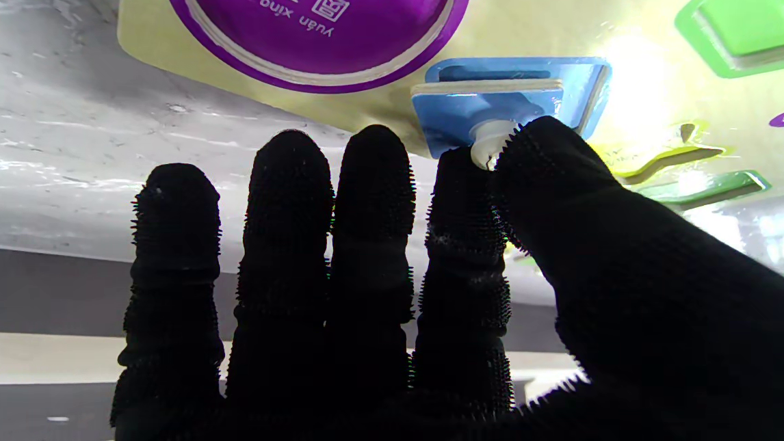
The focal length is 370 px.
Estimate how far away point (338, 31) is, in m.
0.071
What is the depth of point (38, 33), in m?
0.077
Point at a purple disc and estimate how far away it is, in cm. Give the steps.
Position in the image: (325, 19)
Opposite edges: (181, 20), (460, 20)
Size in pixels = 460 − 181 = 279 px
True size ≈ 5.0 cm
Depth = focal length × true size ÷ size in pixels = 370 × 5.0 ÷ 279 = 6.6 cm
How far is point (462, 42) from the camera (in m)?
0.073
